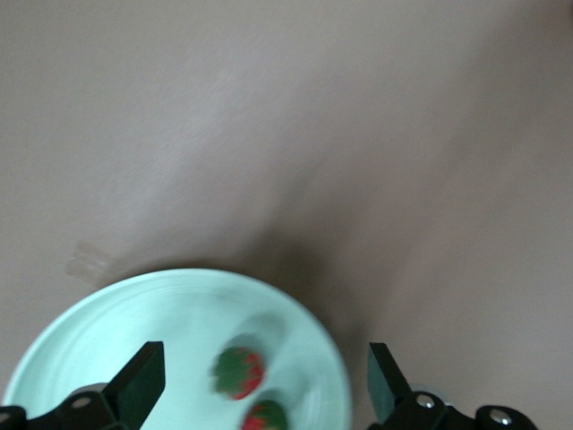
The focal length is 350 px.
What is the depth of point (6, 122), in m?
0.193
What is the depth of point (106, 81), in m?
0.198
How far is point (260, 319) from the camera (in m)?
0.217
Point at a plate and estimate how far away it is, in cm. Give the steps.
Location: (135, 322)
Endpoints: (29, 349), (336, 349)
Span in the image = 336 - 29 = 307 px
Physical span ≈ 17.2 cm
Depth = focal length · physical span / span in the image = 350 · 17.2 / 307 = 19.6 cm
